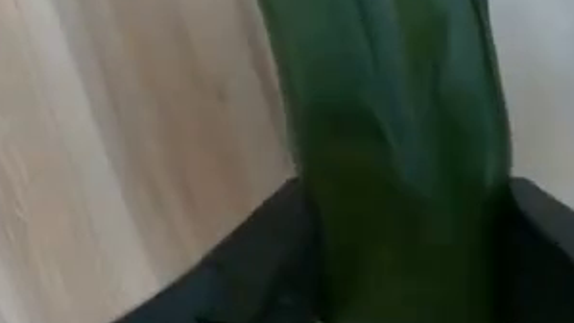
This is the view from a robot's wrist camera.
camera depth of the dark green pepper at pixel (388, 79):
89 millimeters
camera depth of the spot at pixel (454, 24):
88 millimeters
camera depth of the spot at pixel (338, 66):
91 millimeters
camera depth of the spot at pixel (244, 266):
74 millimeters
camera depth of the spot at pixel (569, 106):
121 millimeters
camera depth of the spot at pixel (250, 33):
121 millimeters
